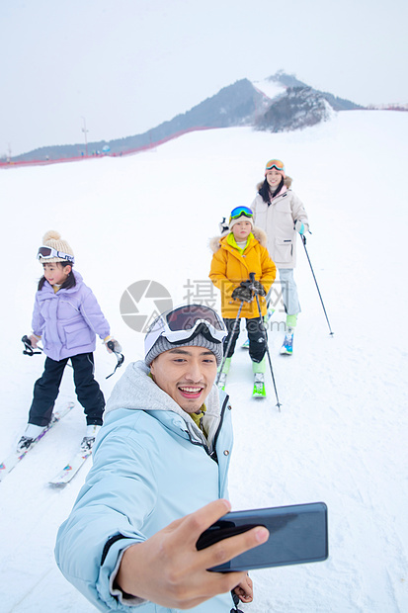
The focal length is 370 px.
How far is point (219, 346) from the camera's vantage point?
183 cm

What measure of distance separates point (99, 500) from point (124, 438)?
269 millimetres

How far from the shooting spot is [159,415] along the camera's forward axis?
1.42 m

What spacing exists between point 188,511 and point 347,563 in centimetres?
164

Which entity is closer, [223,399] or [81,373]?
[223,399]

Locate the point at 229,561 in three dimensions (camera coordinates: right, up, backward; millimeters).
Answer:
(47, -461, -672)

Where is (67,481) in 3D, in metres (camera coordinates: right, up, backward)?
(-1.13, -1.45, -3.07)

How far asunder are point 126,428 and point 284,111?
114 ft

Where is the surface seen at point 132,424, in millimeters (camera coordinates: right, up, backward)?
(-257, -426, -1338)

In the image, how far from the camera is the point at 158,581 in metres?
0.66

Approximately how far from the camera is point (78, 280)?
353 centimetres

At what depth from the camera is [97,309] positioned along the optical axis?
11.8 feet

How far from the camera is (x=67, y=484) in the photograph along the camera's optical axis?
3059mm

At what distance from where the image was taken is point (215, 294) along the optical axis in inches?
274

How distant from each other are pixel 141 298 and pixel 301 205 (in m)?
3.56

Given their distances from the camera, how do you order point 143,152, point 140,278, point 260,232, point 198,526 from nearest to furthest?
point 198,526
point 260,232
point 140,278
point 143,152

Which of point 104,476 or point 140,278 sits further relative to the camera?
point 140,278

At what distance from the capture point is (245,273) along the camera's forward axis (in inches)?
170

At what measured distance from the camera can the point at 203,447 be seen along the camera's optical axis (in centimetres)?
153

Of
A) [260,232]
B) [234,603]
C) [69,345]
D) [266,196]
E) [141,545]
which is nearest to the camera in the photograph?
[141,545]

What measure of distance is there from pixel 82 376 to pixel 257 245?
237 centimetres

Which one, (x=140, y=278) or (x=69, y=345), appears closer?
(x=69, y=345)

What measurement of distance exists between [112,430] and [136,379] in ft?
0.78
